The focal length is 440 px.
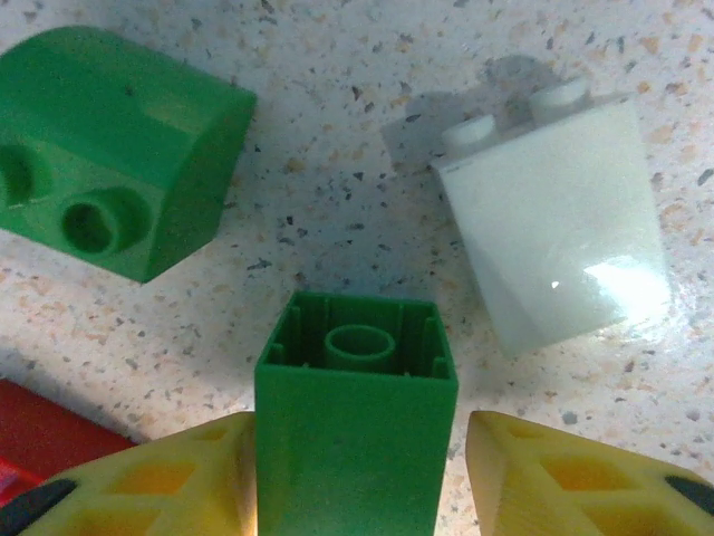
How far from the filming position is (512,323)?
3.14 inches

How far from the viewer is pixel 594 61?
0.079 meters

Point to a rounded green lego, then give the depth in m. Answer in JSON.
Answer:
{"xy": [112, 156], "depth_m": 0.061}

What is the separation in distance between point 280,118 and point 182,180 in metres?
0.028

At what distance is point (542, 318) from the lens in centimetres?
7.9

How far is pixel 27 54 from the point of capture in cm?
6.6

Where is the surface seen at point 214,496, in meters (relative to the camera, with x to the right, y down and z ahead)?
(-0.022, 0.033, 0.065)

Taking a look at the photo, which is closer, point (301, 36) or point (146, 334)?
point (301, 36)

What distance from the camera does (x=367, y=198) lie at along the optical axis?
0.293 feet

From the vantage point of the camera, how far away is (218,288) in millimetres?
98

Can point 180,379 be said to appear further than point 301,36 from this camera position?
Yes

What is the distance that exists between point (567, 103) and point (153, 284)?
0.296ft

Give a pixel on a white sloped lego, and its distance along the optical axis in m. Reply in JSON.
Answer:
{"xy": [552, 223], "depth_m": 0.074}

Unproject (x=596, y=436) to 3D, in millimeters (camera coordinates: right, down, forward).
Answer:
(58, 40, 105)

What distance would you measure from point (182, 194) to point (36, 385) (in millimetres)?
79

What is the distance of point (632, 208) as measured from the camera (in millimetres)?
72

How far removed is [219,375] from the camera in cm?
10.5

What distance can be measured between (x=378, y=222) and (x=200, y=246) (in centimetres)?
3.6
